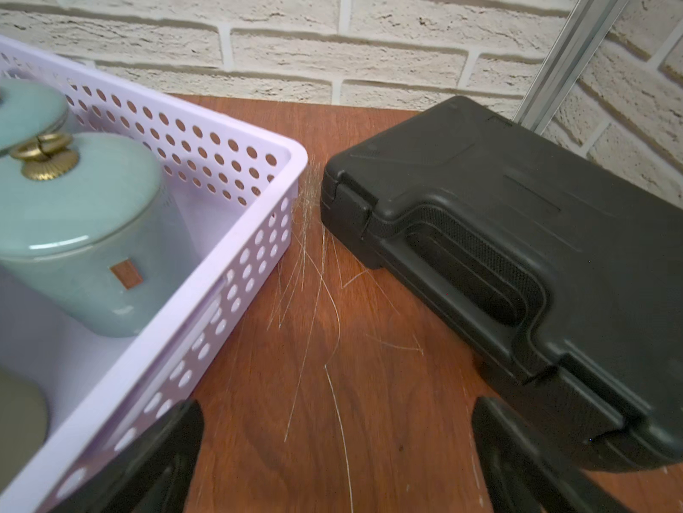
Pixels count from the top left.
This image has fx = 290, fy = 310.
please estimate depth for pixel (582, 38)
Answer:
about 36.3 centimeters
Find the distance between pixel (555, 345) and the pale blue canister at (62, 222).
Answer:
about 22.3 centimeters
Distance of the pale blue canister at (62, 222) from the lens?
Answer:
about 12.0 centimeters
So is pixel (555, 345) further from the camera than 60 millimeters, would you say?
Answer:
yes
